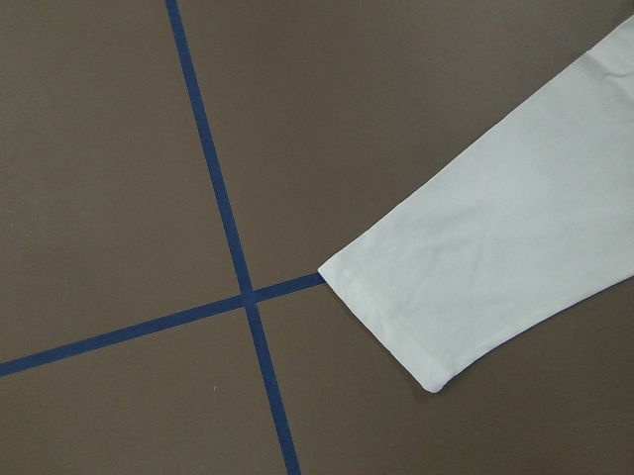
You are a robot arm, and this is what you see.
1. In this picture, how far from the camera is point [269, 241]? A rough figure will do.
About 373 millimeters
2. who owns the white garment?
Can't tell who owns it from the photo.
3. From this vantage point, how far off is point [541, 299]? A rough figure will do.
About 360 millimeters
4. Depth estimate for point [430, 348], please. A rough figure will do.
About 355 millimeters
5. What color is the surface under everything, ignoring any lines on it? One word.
Brown
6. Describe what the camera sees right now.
A piece of white fabric, shaped like a sleeve or trouser leg, comes in from the right side and ends near the middle of the view. It lies on a flat brown surface marked with two crossing dark blue lines. Nothing else of note is in view.
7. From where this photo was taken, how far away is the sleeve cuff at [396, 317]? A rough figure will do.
About 360 millimeters
